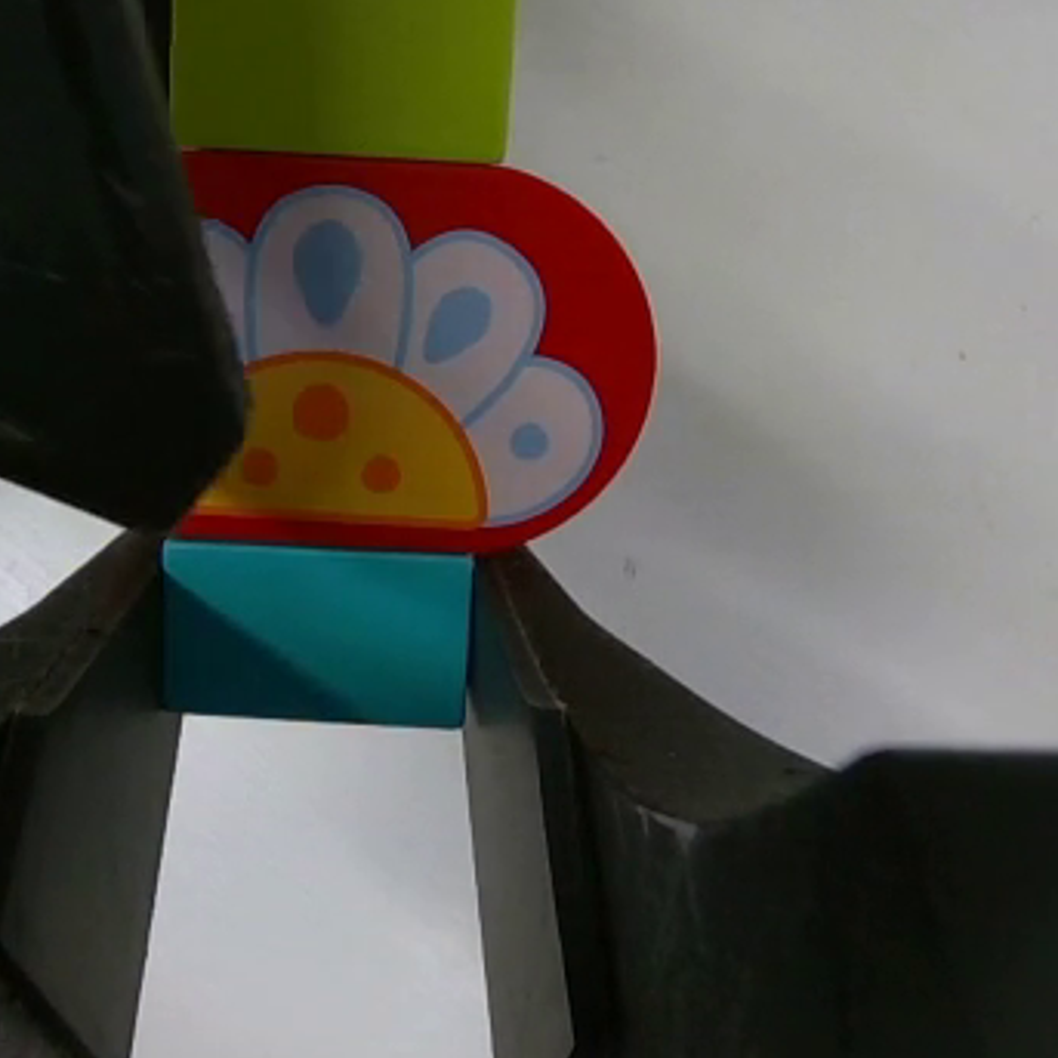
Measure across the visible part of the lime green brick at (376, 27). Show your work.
True span ≈ 3.2 cm
Endpoints: (173, 17), (512, 35)
Span in the image = √((512 - 173)² + (35 - 17)²) = 339 px
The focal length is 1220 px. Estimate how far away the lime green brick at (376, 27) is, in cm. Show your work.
Distance from the camera = focal length · true span / span in the image = 1220 · 3.2 / 339 = 11.5 cm
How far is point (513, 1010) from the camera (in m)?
0.09
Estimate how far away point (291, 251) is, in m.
0.12
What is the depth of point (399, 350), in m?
0.12
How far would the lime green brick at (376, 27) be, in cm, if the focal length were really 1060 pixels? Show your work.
Distance from the camera = focal length · true span / span in the image = 1060 · 3.2 / 339 = 10.0 cm
